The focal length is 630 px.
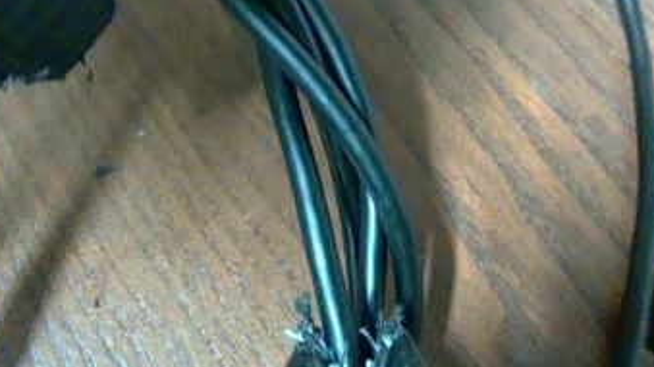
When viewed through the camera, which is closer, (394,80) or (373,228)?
(373,228)

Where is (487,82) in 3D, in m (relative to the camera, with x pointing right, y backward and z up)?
(0.036, -0.141, 0.023)

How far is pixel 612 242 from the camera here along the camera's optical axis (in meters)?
0.125

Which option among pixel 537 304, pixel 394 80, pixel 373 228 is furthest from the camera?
pixel 394 80

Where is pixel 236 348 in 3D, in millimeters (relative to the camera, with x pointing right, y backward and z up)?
(-16, -111, -29)

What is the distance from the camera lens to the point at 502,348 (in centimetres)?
11.4

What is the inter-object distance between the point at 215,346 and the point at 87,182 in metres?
0.042

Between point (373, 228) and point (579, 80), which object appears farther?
point (579, 80)

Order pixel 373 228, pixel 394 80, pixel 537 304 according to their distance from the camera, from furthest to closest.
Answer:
pixel 394 80, pixel 537 304, pixel 373 228

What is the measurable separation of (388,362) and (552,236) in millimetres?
57

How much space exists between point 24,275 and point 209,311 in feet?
0.113

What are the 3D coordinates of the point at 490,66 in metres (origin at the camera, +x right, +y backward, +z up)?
(0.038, -0.143, 0.027)

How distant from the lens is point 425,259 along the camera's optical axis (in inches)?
4.76

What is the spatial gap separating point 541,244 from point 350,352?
54mm

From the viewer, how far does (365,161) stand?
3.73 inches

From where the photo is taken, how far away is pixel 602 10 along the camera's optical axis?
6.06 inches

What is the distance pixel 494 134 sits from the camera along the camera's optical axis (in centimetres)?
13.5

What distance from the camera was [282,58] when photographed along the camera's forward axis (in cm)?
9.4

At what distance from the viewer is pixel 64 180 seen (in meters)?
0.124

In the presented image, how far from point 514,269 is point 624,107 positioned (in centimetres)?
5.0

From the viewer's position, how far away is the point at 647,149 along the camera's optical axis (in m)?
0.135

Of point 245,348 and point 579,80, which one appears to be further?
point 579,80
